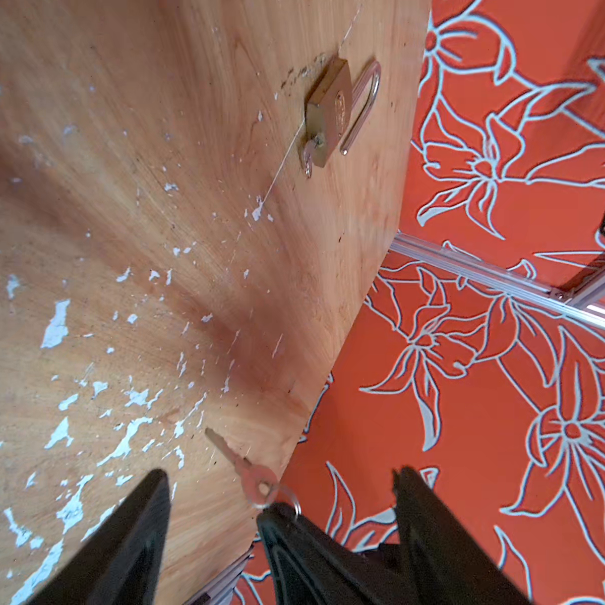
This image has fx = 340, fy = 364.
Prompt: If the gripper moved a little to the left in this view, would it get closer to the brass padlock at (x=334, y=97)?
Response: No.

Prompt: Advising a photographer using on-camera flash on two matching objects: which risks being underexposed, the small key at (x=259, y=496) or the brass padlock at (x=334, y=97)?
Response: The brass padlock.

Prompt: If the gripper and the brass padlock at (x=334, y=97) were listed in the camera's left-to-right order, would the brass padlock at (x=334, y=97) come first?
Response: No.

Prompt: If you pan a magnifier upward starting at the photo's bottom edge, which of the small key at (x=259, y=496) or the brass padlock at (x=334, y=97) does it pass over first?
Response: The small key.

